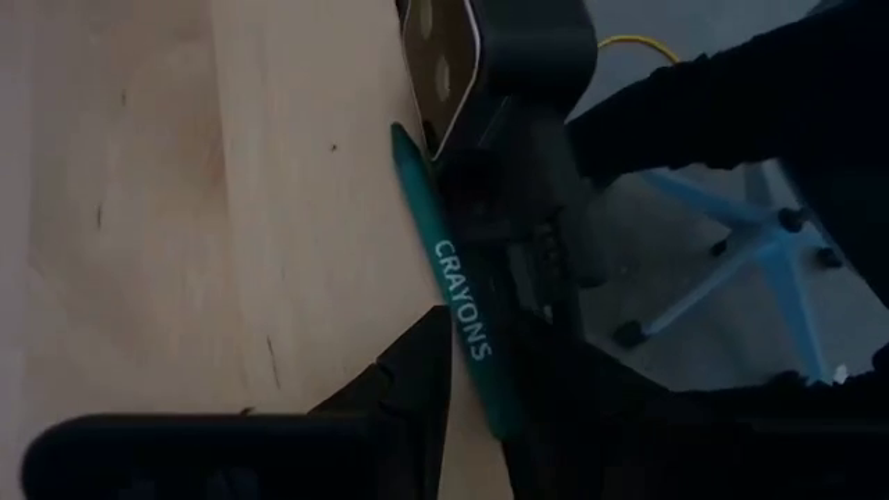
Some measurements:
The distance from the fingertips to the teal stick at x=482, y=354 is 6 millimeters.
